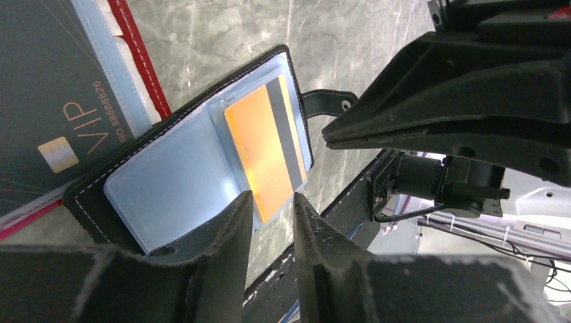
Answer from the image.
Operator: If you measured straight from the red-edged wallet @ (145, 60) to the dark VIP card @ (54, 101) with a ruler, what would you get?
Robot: It's about 3.9 centimeters.
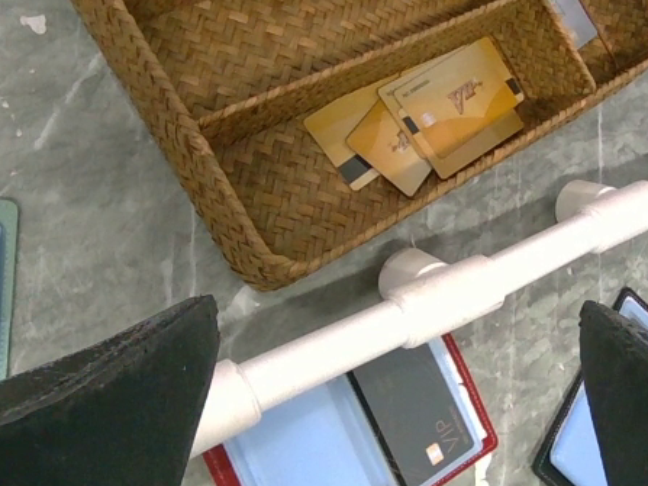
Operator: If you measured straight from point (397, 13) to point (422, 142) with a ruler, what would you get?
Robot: It's about 9.6 centimeters.
